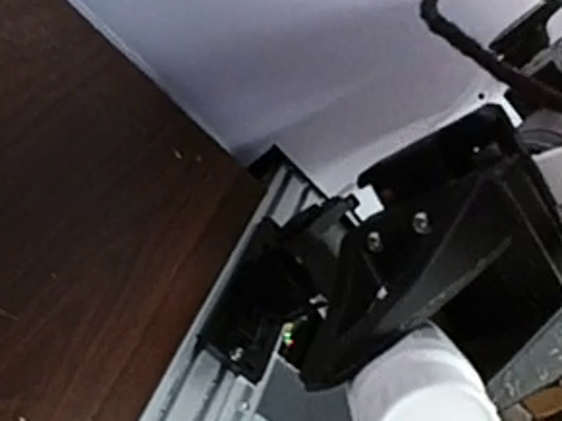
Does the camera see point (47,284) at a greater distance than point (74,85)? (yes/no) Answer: no
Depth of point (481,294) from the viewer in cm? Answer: approx. 21.2 cm
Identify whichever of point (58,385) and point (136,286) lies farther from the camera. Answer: point (136,286)
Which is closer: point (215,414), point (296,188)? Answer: point (215,414)
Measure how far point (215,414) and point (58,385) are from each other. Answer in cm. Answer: approx. 14.1 cm
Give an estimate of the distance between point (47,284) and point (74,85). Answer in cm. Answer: approx. 23.1 cm
